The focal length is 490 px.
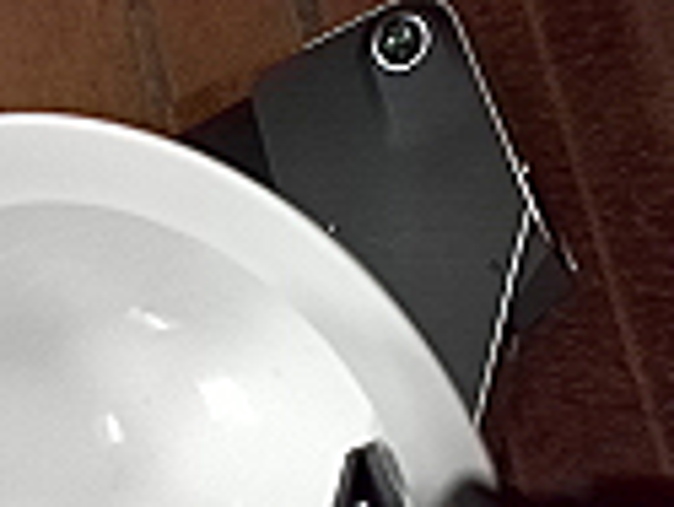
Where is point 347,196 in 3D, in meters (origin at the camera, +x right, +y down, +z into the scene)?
(0.010, -0.054, 0.463)

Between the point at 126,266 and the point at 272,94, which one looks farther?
the point at 272,94

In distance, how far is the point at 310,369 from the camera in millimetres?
161

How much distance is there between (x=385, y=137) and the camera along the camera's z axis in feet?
1.484

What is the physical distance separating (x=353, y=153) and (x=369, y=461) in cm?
37.8

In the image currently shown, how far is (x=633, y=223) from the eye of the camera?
637 mm

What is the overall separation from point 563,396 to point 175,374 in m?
0.637

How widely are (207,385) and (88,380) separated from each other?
4.1 cm

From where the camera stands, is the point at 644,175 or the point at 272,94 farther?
the point at 644,175

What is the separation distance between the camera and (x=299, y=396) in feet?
0.536

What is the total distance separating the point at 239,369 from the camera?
0.167m

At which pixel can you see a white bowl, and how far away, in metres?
(126,353), 0.169 metres

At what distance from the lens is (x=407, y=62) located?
440mm

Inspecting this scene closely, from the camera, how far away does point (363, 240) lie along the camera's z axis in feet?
1.472

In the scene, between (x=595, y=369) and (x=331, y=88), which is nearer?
(x=331, y=88)

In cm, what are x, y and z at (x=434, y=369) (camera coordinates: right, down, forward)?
(2.4, 2.9, 12.2)

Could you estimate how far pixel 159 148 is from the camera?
0.131 metres

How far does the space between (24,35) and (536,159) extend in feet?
3.494
